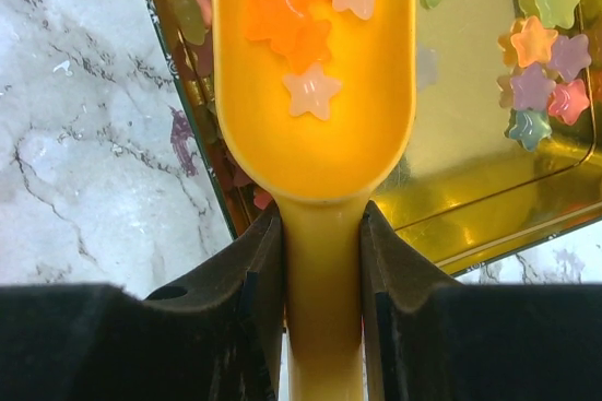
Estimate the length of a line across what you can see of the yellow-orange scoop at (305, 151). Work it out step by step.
Physical size ≈ 5.0 cm
Edge pixels: (231, 151), (402, 151)
Size in pixels = 402 - 231 = 171 px
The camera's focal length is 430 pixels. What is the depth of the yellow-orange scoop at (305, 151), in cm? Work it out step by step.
Depth = focal length * physical size / size in pixels = 430 * 5.0 / 171 = 12.6 cm
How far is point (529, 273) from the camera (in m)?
0.224
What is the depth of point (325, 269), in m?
0.121
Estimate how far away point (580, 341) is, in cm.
3.1
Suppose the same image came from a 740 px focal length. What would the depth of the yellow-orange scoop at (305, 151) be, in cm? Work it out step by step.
Depth = focal length * physical size / size in pixels = 740 * 5.0 / 171 = 21.6 cm
